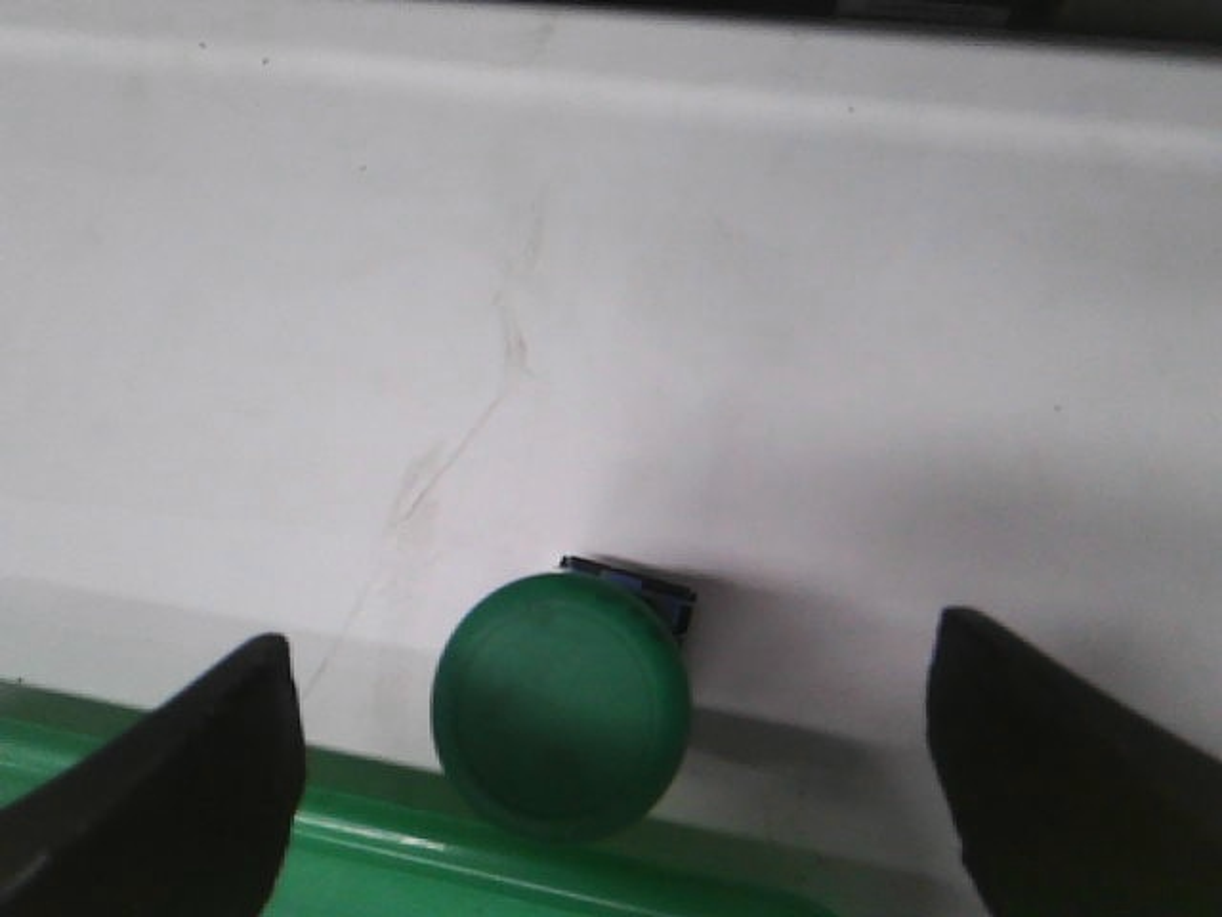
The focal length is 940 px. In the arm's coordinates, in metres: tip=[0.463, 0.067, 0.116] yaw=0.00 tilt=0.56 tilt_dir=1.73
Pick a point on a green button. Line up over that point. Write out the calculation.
Green button: pixel (562, 698)
Spot straight below the gripper: (643, 683)
Error right in the image ≈ -0.012 m
Error up in the image ≈ -0.002 m
Image right, in the arm's axes = (cos(yaw), sin(yaw)) = (cos(0.00), sin(0.00)) = (1.000, 0.000)
Image up, in the arm's axes = (-sin(yaw), cos(yaw)) = (0.000, 1.000)
Move = error right × image right + error up × image up = -0.012 × (1.000, 0.000) + (-0.002) × (0.000, 1.000) = (-0.012, -0.002) m
Target = tip + move = (0.463, 0.067) + (-0.012, -0.002) = (0.451, 0.065) m
Length of the move = √((-0.012)² + (-0.002)²) = 0.012 m
Lined up to begin with (within 0.02 m)? 0.012 < 0.02, so yes
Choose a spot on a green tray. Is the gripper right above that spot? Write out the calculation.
Green tray: pixel (388, 845)
Spot straight below the gripper: (643, 683)
Error right in the image ≈ -0.055 m
Error up in the image ≈ -0.033 m
Image right, in the arm's axes = (cos(yaw), sin(yaw)) = (cos(0.00), sin(0.00)) = (1.000, 0.000)
Image up, in the arm's axes = (-sin(yaw), cos(yaw)) = (0.000, 1.000)
Move = error right × image right + error up × image up = -0.055 × (1.000, 0.000) + (-0.033) × (0.000, 1.000) = (-0.055, -0.033) m
Target = tip + move = (0.463, 0.067) + (-0.055, -0.033) = (0.408, 0.034) m
Length of the move = √((-0.055)² + (-0.033)²) = 0.064 m
Lined up (within 0.02 m)? 0.064 ≥ 0.02, so no
